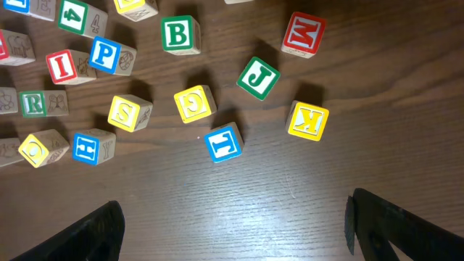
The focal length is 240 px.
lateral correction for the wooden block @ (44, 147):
left
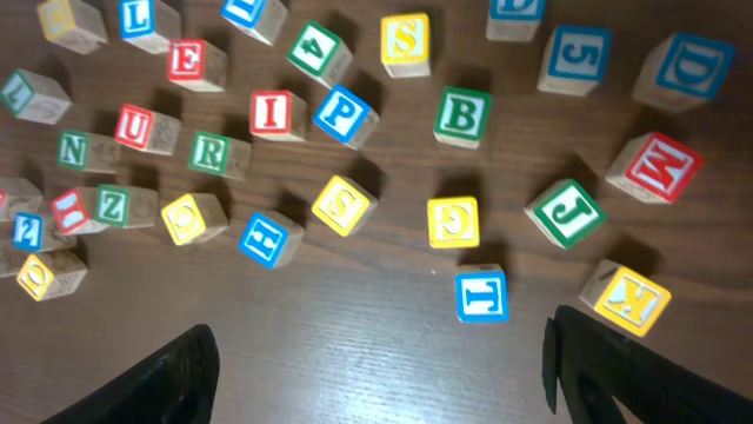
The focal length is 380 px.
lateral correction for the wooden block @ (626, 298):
right
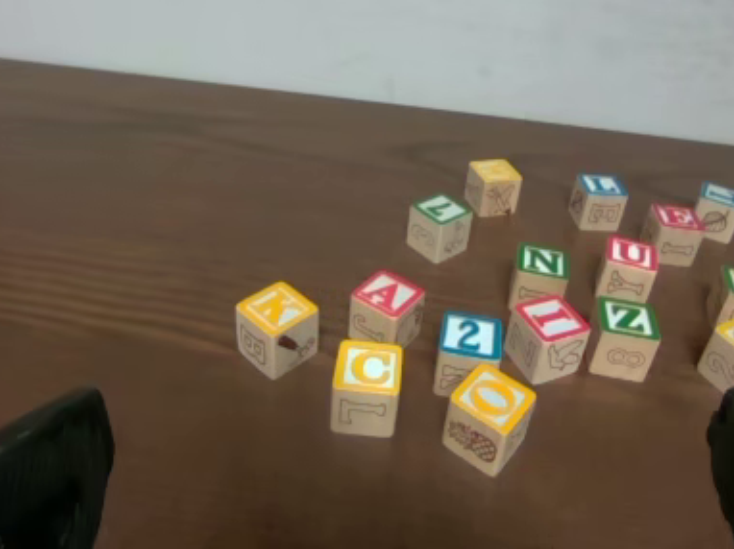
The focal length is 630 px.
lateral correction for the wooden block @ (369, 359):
left
